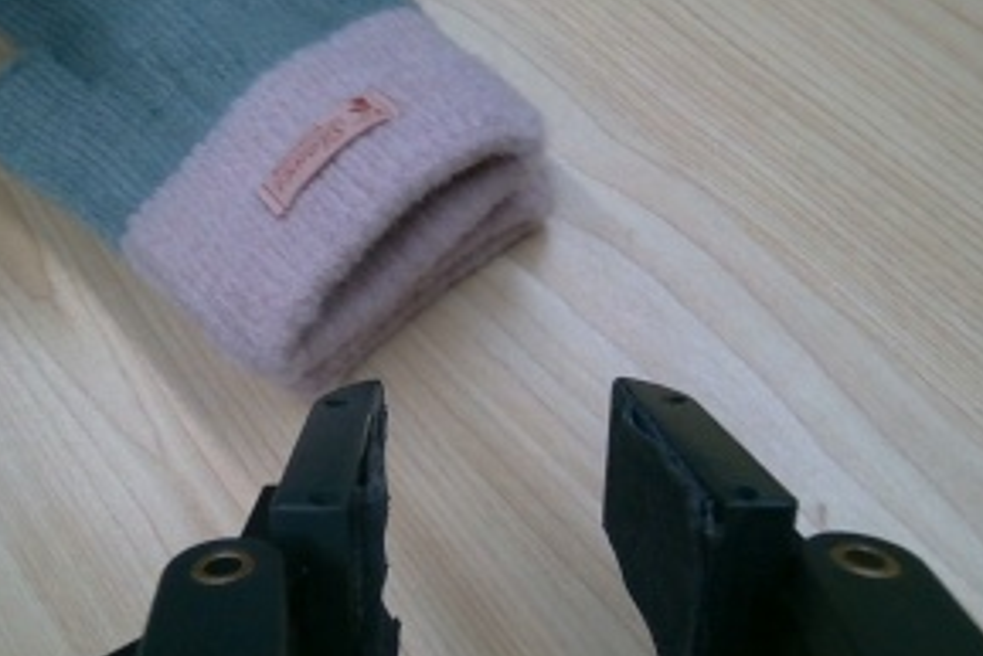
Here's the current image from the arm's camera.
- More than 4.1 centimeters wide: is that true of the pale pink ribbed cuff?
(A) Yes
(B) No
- (A) Yes
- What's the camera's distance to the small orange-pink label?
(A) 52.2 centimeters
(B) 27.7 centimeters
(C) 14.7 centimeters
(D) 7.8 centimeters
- (C) 14.7 centimeters
